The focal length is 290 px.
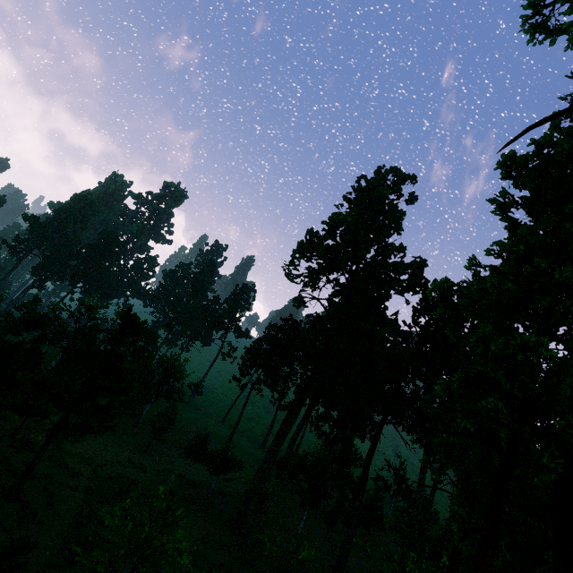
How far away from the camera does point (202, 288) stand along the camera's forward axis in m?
74.3

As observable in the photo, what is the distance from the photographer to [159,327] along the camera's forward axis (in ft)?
242

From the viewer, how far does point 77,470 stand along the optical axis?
23078 mm

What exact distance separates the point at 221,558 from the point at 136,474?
12730 mm

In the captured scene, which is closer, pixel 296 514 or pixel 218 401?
pixel 296 514

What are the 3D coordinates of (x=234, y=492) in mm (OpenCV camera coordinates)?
(-5799, 22847, 31719)

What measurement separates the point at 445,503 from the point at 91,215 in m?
123

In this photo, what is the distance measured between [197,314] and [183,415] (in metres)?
25.9

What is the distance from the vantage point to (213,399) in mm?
71500

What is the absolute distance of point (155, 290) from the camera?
77.0m

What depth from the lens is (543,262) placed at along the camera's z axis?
925 cm

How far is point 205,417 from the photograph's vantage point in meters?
56.8

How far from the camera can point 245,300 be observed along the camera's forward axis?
72.8 m

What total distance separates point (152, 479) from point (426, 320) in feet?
104

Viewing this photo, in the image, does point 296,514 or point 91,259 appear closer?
point 296,514

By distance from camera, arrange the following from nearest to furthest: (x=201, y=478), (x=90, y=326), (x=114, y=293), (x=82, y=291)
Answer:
(x=201, y=478) → (x=90, y=326) → (x=82, y=291) → (x=114, y=293)

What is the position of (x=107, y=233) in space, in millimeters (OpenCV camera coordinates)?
(-45238, -13492, 72562)

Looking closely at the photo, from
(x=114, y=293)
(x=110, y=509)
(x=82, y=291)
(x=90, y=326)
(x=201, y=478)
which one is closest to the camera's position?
(x=110, y=509)

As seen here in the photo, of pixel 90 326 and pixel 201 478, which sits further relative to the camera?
pixel 90 326

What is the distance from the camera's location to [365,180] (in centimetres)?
4697

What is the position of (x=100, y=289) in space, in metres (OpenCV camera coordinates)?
(-46.36, 0.78, 71.50)

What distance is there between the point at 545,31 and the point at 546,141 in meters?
4.60

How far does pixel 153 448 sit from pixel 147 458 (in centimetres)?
559
